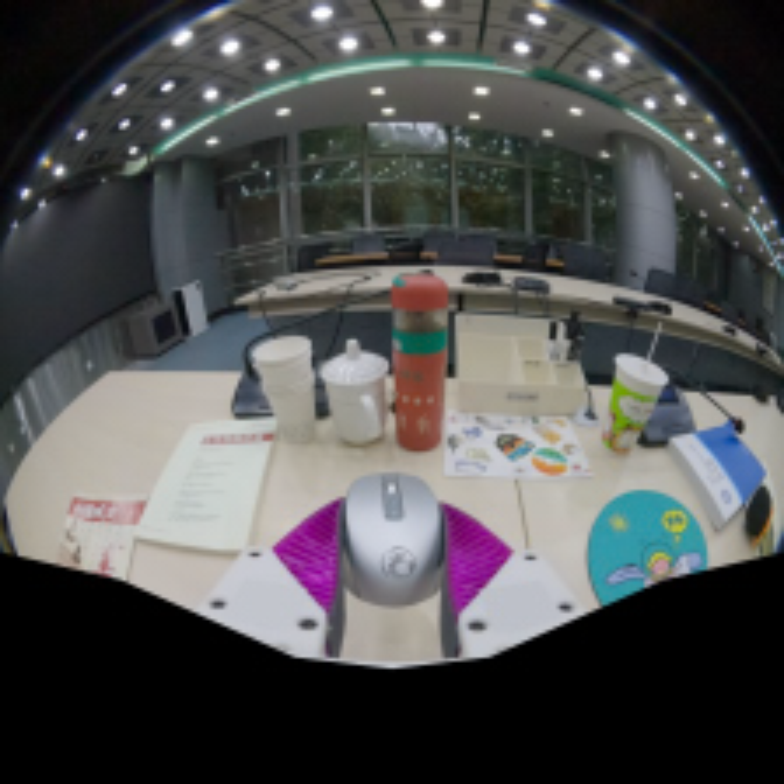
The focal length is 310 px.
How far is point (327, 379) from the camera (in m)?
0.38
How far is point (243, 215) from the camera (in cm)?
423.9
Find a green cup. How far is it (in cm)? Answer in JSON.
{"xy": [635, 400], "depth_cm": 30.7}
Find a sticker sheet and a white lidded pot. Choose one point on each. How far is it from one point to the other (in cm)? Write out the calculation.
Sticker sheet: at (519, 446), depth ≈ 40.7 cm
White lidded pot: at (355, 393), depth ≈ 37.1 cm
Gap in the image plane ≈ 23.9 cm
Depth gap = 40.7 - 37.1 = 3.6 cm
Distance = √(gap in the image plane² + depth gap²) = √(23.9² + 3.6²) = 24.2 cm
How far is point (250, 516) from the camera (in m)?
0.30
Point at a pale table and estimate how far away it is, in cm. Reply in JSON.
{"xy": [526, 509], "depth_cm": 31.1}
